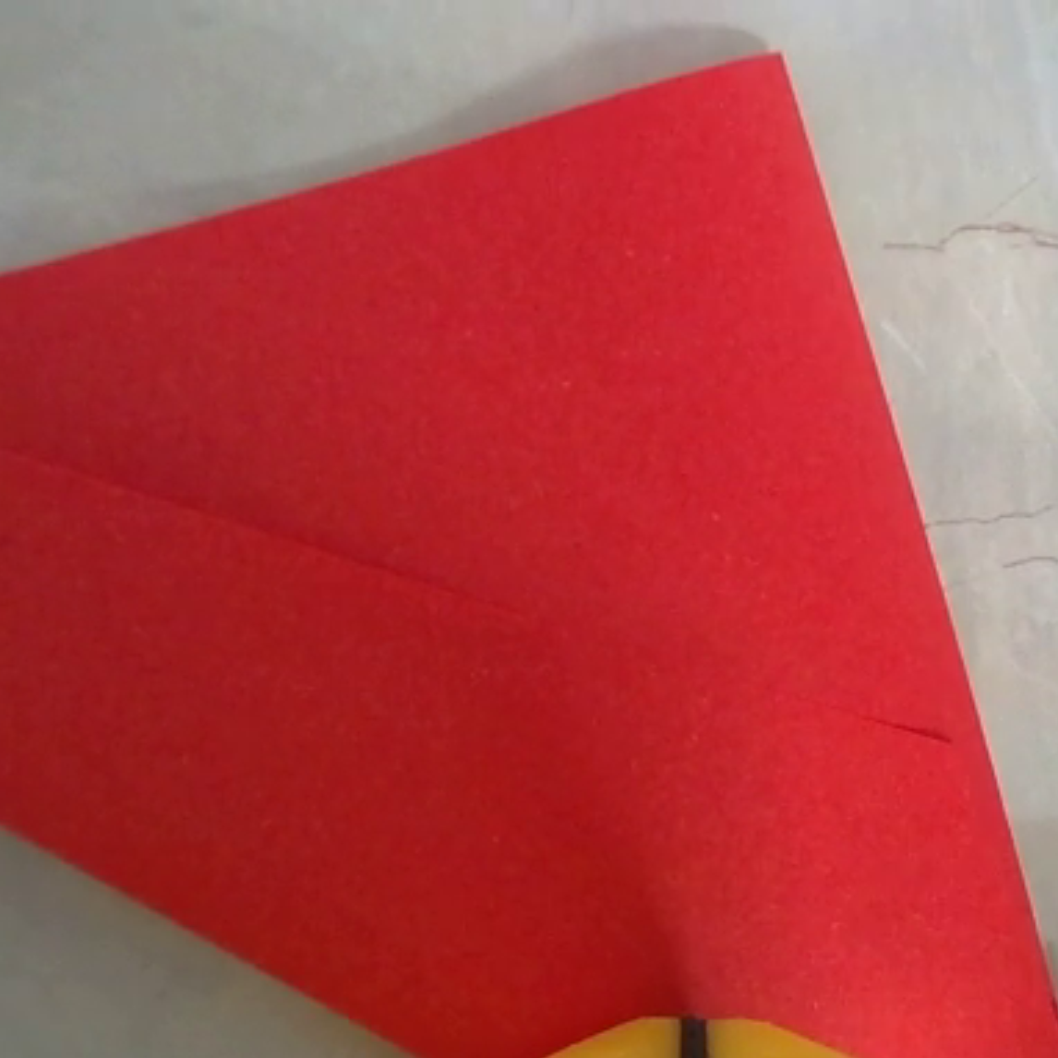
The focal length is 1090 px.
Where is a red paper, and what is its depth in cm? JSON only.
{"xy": [405, 560], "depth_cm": 7.3}
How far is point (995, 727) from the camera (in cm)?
11.2
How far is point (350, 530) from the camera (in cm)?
7.1
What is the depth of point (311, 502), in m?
0.07
